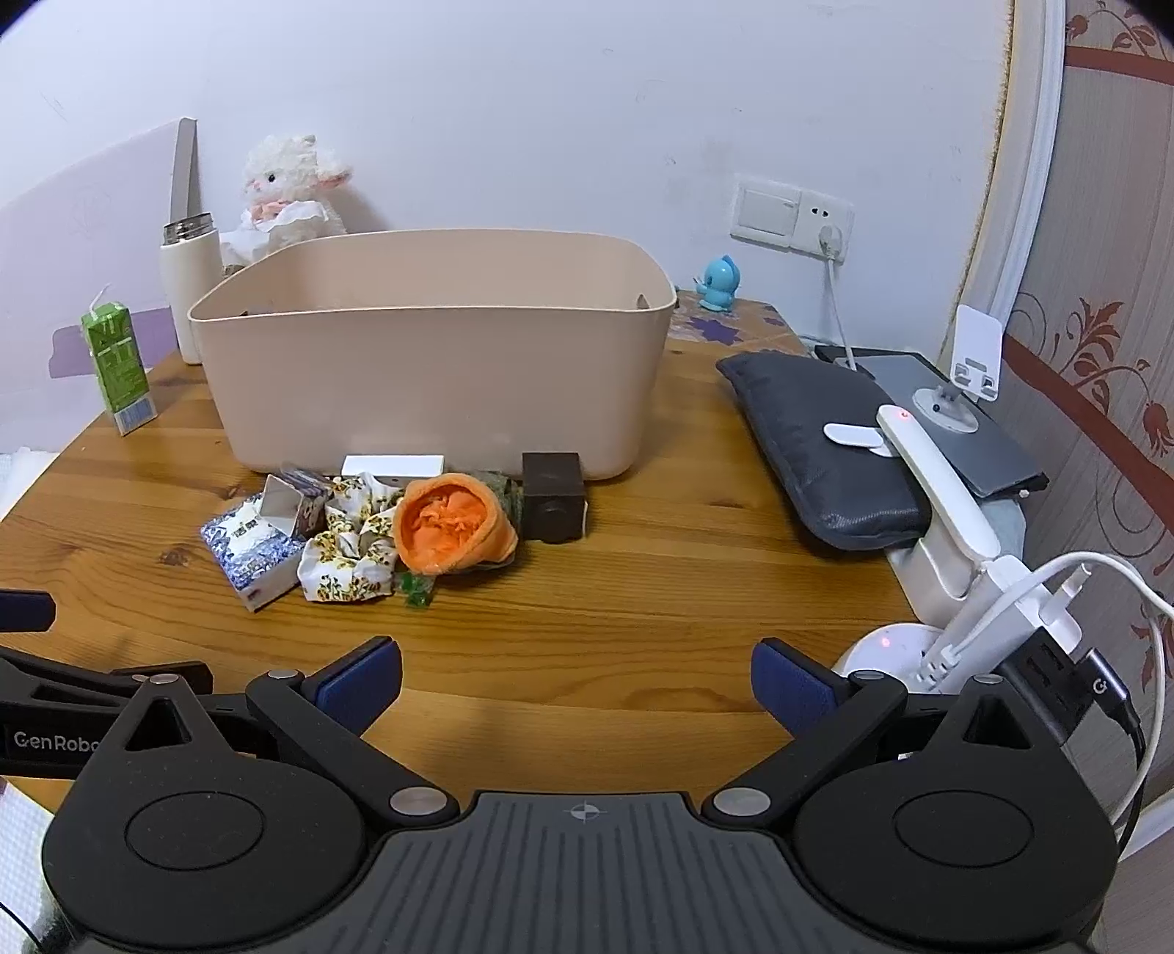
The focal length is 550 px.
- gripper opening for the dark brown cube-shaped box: 3.2 centimetres
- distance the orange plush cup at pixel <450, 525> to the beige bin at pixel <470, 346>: 9.0 centimetres
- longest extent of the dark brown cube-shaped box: 5.1 centimetres
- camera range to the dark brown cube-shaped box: 29.6 centimetres
